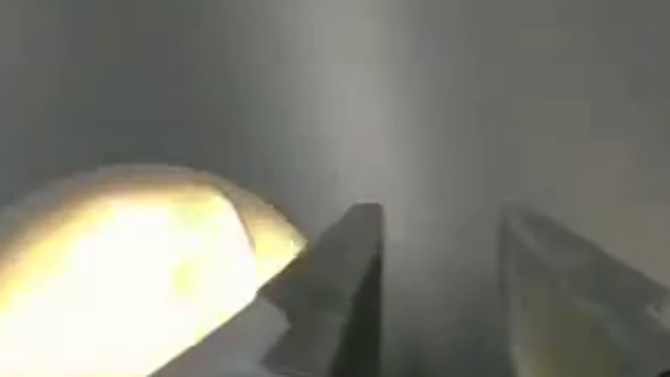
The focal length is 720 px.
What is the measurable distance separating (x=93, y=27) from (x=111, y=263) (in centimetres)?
6.1

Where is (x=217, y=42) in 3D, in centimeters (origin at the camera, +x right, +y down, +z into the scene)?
(-2.9, -3.6, 17.8)

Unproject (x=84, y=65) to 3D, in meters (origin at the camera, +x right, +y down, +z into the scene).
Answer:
(-0.062, -0.031, 0.180)

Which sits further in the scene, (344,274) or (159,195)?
(159,195)

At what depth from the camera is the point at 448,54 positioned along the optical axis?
6.69 inches

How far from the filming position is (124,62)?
0.179 m

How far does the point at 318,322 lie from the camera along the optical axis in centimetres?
6.9

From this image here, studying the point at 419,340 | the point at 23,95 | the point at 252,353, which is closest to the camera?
the point at 252,353

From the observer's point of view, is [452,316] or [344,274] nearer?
[344,274]

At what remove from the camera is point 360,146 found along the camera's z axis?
16.7 centimetres

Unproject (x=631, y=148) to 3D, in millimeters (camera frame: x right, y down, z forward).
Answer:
(68, -9, 160)

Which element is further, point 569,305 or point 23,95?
point 23,95

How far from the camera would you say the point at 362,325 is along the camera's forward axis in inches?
3.02

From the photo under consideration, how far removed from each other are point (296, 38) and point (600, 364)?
0.124m

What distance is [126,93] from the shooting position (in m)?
0.177

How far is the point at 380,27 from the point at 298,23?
0.067 feet

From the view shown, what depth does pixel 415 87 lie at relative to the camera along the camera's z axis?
0.169 metres

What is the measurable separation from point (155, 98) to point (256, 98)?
25 millimetres

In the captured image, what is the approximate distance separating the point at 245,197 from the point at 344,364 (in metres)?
0.103

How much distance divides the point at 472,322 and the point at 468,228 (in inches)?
0.81

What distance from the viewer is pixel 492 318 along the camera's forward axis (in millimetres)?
155

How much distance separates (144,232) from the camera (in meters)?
0.168

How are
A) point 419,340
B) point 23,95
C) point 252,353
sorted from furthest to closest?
point 23,95
point 419,340
point 252,353
